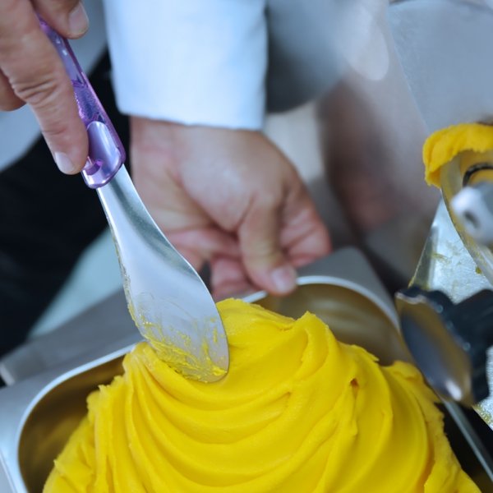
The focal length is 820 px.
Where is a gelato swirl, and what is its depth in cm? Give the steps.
Position in the image: (264, 421)
Opposite edges: (71, 438), (439, 415)
Size in the image = sqrt((439 - 71)^2 + (438 - 415)^2) = 369 px
Actual size ≈ 17.4 cm
Depth = focal length * actual size / size in the image = 820 * 17.4 / 369 = 38.7 cm
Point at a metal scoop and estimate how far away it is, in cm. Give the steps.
Position in the image: (148, 251)
Opposite edges: (42, 21), (207, 381)
Size in the image = sqrt((207 - 42)^2 + (381 - 21)^2) = 396 px
Actual size ≈ 18.8 cm
Depth = focal length * actual size / size in the image = 820 * 18.8 / 396 = 38.9 cm
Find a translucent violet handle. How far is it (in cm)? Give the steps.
Position in the image: (92, 118)
Opposite edges: (39, 18), (110, 179)
Size in the image = sqrt((110 - 39)^2 + (179 - 18)^2) = 176 px
Actual size ≈ 8.4 cm
Depth = focal length * actual size / size in the image = 820 * 8.4 / 176 = 39.1 cm
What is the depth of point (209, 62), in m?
0.53
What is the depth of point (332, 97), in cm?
53.9
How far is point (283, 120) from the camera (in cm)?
58.7
